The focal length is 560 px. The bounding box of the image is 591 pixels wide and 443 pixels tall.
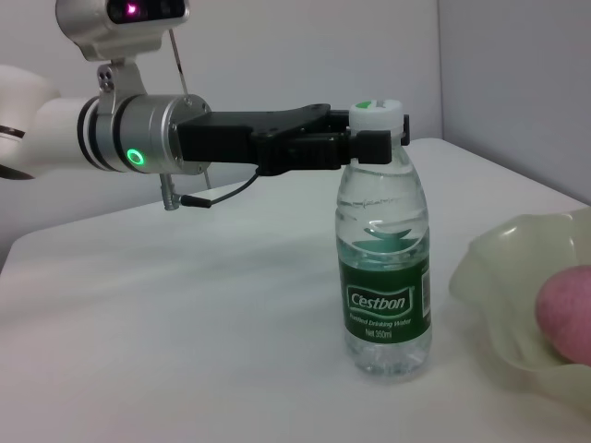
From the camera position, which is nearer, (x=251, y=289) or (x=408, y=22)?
(x=251, y=289)

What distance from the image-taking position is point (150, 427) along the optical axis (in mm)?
372

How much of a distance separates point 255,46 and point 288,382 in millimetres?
482

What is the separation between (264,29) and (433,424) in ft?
1.798

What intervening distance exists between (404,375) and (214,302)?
0.636ft

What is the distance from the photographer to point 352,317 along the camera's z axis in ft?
1.269

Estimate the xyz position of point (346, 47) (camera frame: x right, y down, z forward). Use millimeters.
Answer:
(61, -239, 763)

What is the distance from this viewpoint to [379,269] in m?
0.354

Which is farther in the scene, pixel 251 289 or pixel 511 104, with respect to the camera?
pixel 511 104

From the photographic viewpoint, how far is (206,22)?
700 mm

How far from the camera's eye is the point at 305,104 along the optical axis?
30.74 inches

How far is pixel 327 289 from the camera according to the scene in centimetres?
49.5

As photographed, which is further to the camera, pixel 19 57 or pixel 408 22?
pixel 408 22

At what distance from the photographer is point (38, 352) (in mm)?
471

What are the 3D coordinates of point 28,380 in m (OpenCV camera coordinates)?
(-0.212, 0.123, 0.438)

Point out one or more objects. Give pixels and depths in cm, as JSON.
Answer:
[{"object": "peach", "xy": [568, 309], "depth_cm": 34.2}, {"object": "bottle", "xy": [387, 278], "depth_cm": 35.5}, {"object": "fruit plate", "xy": [499, 278], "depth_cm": 41.3}]

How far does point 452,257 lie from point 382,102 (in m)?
0.223

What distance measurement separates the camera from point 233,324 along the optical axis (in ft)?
1.528
